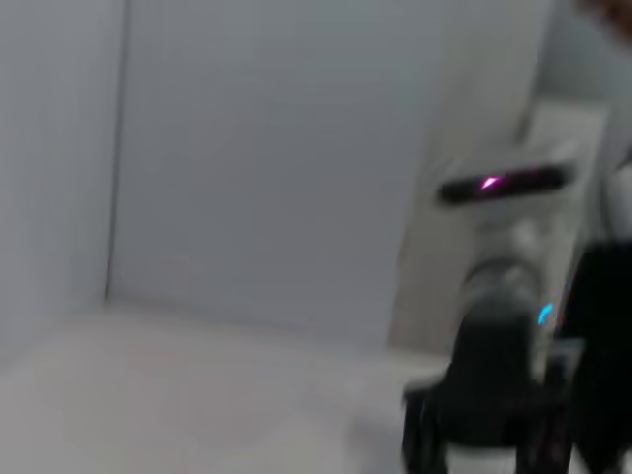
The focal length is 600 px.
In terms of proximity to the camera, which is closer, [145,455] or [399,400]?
[145,455]

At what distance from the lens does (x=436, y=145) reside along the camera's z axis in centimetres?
162.1

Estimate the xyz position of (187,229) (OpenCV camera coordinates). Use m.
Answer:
(-0.160, -0.014, 0.791)

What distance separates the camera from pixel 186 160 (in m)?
0.766

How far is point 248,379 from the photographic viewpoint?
2.248ft

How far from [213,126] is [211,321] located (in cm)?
26.3

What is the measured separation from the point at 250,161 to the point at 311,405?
30.7cm

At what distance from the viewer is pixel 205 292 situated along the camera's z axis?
0.810 meters

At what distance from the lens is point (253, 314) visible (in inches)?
31.87

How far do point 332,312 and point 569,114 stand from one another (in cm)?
126.9

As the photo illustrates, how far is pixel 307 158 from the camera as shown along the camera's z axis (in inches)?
29.38

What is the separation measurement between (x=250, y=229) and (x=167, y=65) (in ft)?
0.738

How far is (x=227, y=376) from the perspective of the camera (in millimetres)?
684

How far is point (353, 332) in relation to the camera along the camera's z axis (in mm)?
799

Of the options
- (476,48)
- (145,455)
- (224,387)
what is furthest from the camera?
(476,48)

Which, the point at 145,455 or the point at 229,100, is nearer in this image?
the point at 145,455

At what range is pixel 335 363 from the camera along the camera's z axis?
0.757 metres

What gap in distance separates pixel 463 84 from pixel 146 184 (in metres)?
1.060

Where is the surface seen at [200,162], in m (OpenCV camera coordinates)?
(-0.137, -0.099, 0.764)

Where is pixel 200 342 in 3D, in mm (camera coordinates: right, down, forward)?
(-139, 131, 772)

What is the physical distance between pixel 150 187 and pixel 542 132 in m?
1.327

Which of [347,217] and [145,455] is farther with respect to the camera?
[347,217]

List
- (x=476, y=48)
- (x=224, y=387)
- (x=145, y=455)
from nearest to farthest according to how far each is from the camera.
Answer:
(x=145, y=455), (x=224, y=387), (x=476, y=48)
